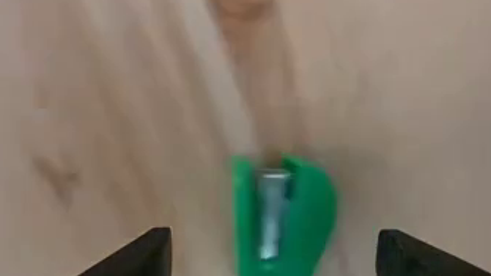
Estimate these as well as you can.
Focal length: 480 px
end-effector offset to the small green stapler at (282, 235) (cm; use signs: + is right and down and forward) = 0.1, -0.4, 0.4
